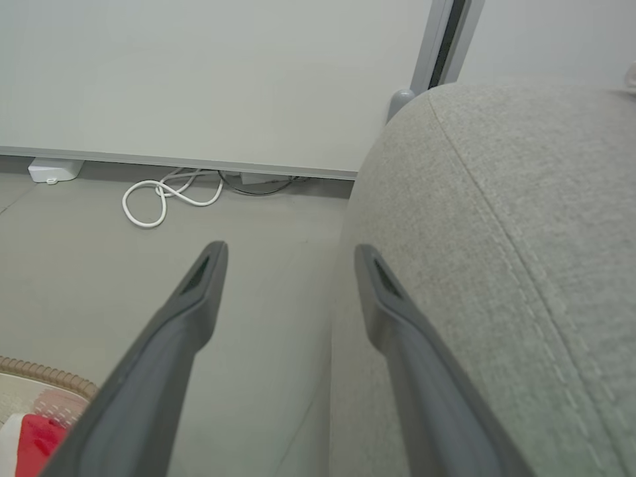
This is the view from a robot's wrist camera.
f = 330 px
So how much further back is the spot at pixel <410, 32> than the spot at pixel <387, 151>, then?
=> 237 millimeters.
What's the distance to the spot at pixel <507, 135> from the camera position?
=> 174 millimeters.
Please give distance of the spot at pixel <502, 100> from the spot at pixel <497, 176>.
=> 88 millimeters.
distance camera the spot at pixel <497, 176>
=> 153 millimeters.
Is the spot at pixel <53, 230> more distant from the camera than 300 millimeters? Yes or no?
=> Yes.
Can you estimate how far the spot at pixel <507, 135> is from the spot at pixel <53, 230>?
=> 701 millimeters.
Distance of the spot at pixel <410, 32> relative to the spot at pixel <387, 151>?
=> 350 millimeters.
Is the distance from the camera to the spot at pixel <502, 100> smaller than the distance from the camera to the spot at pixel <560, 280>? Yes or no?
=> No.
